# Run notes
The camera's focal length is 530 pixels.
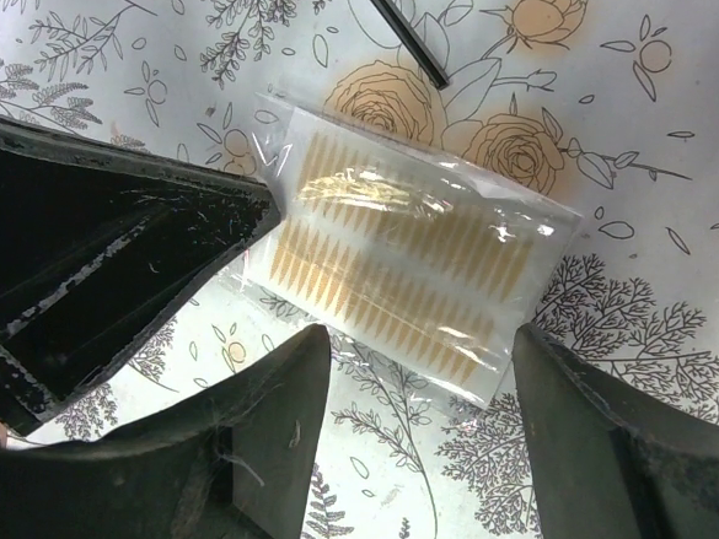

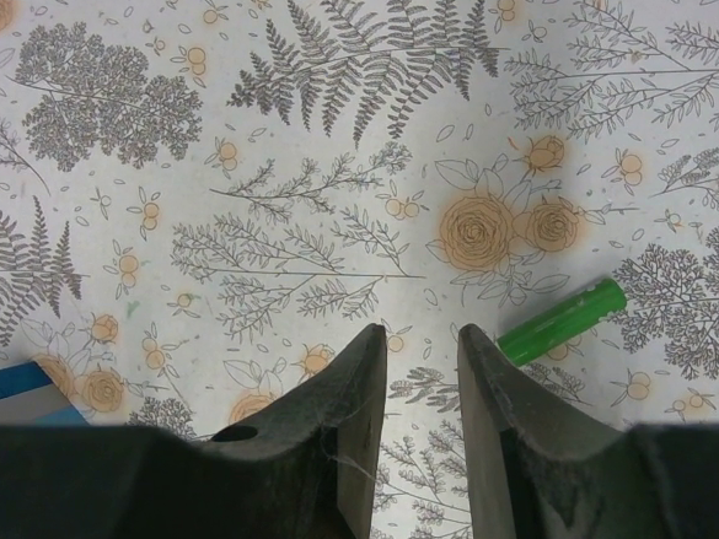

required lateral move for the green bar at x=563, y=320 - Right.
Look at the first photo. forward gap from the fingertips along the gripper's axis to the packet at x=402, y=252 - 0.024 m.
